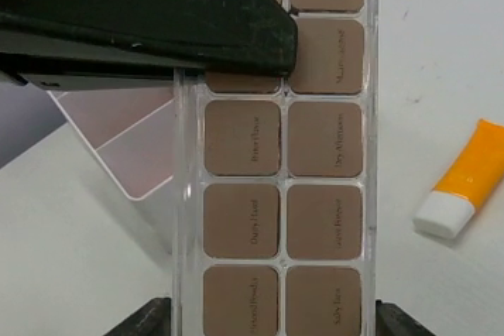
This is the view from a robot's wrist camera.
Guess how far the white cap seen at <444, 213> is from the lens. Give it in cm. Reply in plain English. From where the picture was taken, the white cap seen at <444, 213> is about 38.2 cm away.
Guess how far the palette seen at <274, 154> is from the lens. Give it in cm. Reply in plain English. From where the picture was taken, the palette seen at <274, 154> is about 14.5 cm away.
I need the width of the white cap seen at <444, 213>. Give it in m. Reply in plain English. The estimated width of the white cap seen at <444, 213> is 0.033 m.
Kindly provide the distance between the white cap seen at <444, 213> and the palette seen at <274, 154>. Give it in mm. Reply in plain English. As the crow flies, the white cap seen at <444, 213> to the palette seen at <274, 154> is 264 mm.
